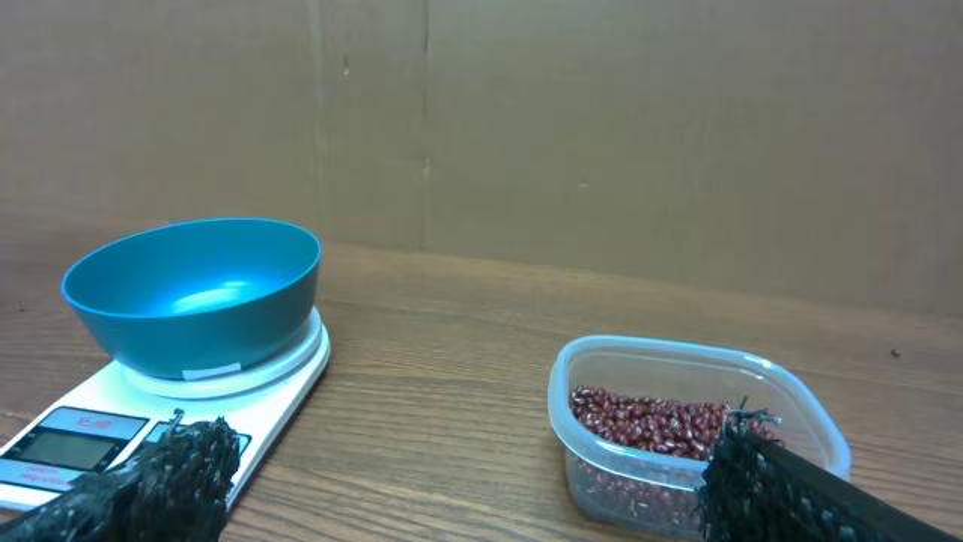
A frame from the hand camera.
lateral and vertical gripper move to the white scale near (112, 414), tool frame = left: 24.5 centimeters, then down: 15.2 centimeters
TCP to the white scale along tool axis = 18.0 centimeters
